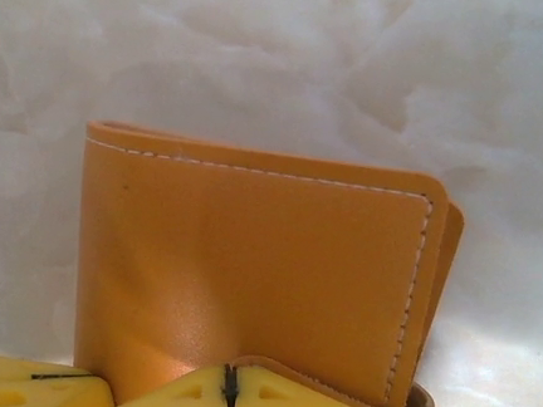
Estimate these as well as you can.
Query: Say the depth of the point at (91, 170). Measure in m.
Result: 0.099
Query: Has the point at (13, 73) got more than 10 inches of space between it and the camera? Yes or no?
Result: No.
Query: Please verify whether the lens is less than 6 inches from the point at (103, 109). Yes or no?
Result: Yes.
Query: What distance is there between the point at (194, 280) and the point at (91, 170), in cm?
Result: 3.1
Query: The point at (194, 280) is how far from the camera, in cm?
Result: 9.5
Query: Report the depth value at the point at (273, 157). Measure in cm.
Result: 8.8
